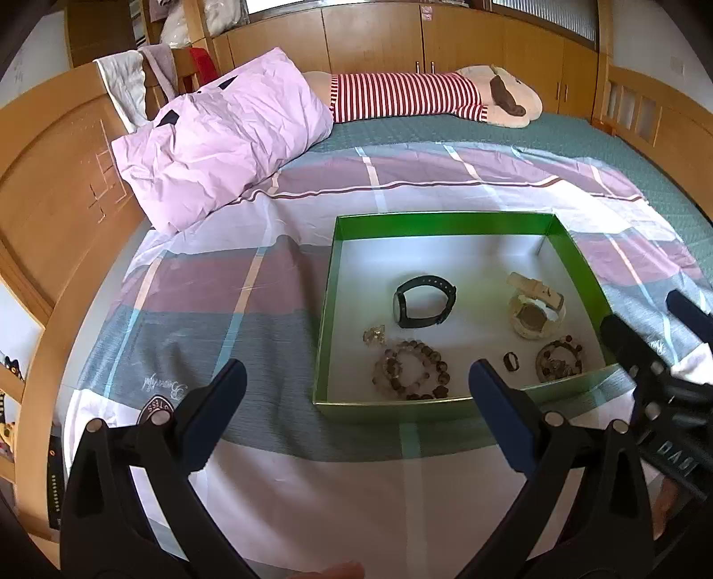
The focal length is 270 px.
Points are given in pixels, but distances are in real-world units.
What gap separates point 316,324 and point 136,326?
297 mm

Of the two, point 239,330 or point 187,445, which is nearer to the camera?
point 187,445

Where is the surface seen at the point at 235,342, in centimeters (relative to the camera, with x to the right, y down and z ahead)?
(-13.9, 6.8, 29.1)

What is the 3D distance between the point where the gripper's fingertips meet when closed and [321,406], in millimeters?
70

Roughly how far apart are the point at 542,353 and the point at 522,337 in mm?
30

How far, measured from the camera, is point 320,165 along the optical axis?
0.563m

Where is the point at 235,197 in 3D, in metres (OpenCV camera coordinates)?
(-0.248, -0.177, 0.507)

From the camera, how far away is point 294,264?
34.2cm

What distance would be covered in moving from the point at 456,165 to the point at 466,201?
13.8 centimetres

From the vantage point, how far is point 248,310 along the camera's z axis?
32.0 centimetres

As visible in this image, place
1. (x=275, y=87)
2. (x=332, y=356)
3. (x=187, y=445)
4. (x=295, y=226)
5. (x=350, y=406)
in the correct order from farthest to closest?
(x=275, y=87), (x=295, y=226), (x=332, y=356), (x=350, y=406), (x=187, y=445)

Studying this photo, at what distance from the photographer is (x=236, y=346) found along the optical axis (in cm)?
28.6

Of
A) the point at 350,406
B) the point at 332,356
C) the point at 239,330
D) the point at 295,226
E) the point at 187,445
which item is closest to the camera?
the point at 187,445

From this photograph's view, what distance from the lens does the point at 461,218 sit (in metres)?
0.290

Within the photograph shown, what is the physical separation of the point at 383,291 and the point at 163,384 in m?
0.286

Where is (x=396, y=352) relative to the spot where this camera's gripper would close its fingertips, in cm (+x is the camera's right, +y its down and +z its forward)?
(3.9, 3.4, 13.1)

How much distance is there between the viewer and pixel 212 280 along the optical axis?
36.4cm

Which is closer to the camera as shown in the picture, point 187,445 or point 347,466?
point 187,445

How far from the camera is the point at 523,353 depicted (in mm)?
240

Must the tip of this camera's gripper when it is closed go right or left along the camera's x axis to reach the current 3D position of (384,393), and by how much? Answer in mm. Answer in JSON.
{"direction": "right", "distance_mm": 26}

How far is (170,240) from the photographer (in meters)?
0.432

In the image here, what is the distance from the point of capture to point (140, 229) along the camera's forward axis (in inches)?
19.06

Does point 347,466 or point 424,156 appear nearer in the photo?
point 347,466

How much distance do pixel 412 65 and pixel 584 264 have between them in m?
1.064

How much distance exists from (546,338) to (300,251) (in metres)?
0.327

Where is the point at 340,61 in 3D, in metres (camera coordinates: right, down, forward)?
(-0.062, -0.871, 0.818)

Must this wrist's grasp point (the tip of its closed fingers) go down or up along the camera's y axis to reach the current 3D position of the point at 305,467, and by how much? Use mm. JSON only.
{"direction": "down", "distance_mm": 125}
